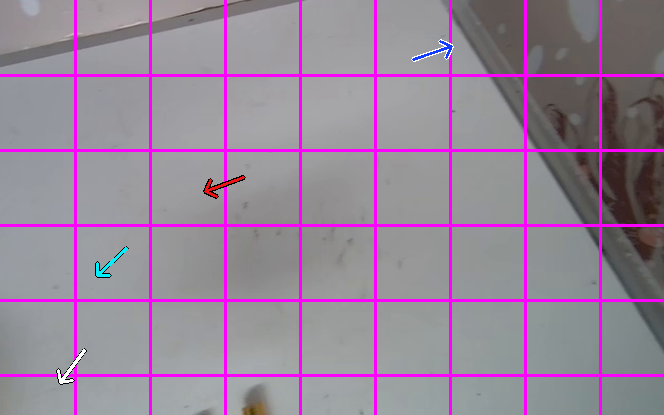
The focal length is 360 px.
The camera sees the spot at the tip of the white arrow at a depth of 7.9 in.
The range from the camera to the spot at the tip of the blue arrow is 16.2 in.
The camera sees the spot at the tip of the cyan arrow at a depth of 9.3 in.
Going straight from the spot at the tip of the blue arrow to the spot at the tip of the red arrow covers 11.3 in.
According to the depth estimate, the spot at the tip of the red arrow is 11.3 in from the camera.
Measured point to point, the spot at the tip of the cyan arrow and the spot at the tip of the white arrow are 2.8 in apart.
